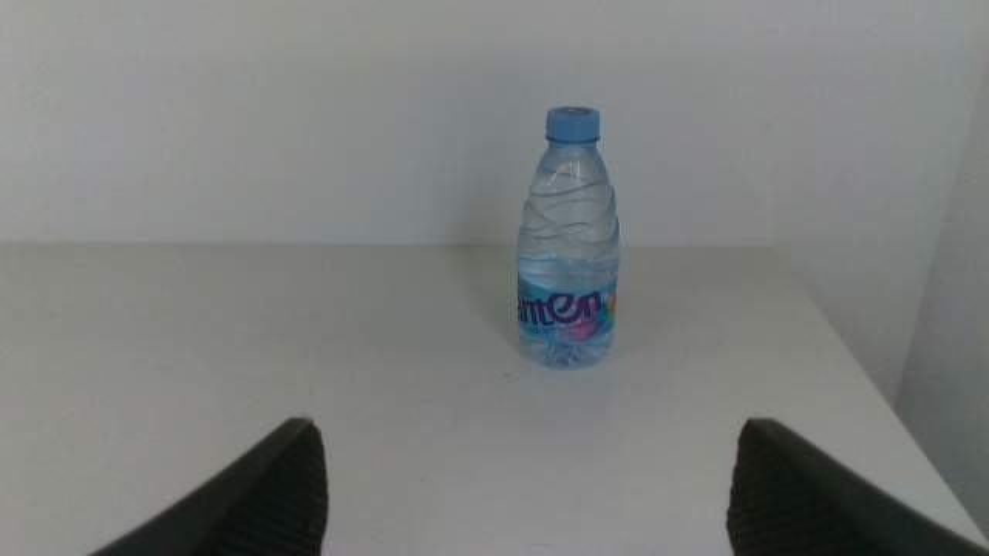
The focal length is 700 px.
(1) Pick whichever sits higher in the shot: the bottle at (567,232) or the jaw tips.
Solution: the bottle at (567,232)
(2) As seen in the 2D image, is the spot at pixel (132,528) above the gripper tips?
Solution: no
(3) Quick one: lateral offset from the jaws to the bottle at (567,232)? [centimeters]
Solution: 3.7 to the right
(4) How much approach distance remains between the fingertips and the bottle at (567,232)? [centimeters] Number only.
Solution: 30.6
